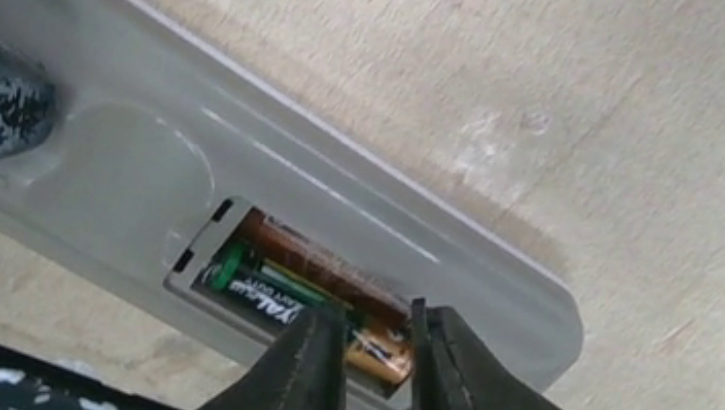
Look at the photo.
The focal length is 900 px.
Q1. Which one is farther, camera-wise: the surface at (328,338) or the surface at (641,69)?
A1. surface at (641,69)

Q2. Does the surface at (575,246) or the surface at (330,190) sit farther from the camera?
A2. surface at (575,246)

Q3. Tell me the distance from the camera to the surface at (83,110). Measure in centimetres. Number only.
A3. 14.3

Q4. what is distance of the surface at (50,188) to the camera
Measure in centimetres. Number only.
A4. 14.9

